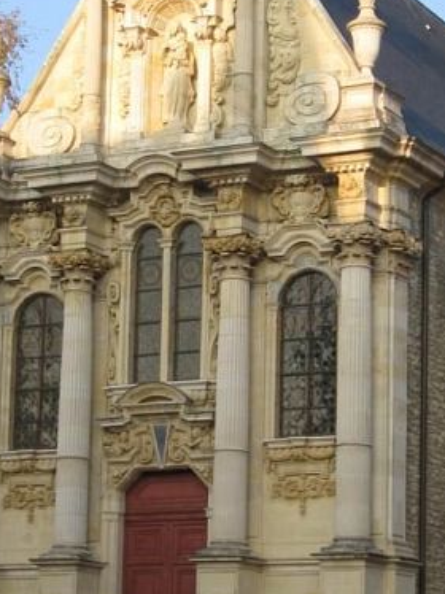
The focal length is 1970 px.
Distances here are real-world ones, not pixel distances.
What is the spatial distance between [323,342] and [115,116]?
5.47 metres

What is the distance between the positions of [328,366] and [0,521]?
616 centimetres

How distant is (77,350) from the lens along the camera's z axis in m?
31.3

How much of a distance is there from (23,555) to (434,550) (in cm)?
658

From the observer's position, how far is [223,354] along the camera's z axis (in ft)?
98.2

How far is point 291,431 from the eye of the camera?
29.9 m

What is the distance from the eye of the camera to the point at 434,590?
3016 cm

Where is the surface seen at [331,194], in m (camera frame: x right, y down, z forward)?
(1.66, -1.56, 30.11)

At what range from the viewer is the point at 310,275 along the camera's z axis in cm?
3029

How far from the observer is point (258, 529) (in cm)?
2957

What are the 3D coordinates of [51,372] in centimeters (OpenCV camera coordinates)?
(-278, 123, 3214)

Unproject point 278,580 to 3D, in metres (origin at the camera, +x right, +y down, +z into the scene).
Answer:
(0.84, 4.21, 29.27)

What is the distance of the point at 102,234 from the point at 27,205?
1562mm

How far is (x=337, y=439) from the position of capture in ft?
94.4

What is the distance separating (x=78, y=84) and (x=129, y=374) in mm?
5083

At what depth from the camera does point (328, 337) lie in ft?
98.1

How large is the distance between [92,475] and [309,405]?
12.5ft

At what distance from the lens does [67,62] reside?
109 ft
